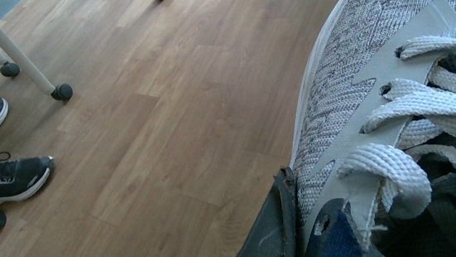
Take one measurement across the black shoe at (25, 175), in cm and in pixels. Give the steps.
Actual size ~ 10.9 cm
Opposite edges: (24, 157), (28, 198)
Size in pixels = sqrt((28 - 24)**2 + (198 - 157)**2) = 41 px
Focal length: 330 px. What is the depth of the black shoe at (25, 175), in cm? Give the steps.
Depth = focal length * actual size / size in pixels = 330 * 10.9 / 41 = 87.7 cm
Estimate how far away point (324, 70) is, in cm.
12.1
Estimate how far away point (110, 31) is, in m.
1.243
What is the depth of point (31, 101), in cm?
115.9
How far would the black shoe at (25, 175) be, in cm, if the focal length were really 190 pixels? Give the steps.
Depth = focal length * actual size / size in pixels = 190 * 10.9 / 41 = 50.5 cm
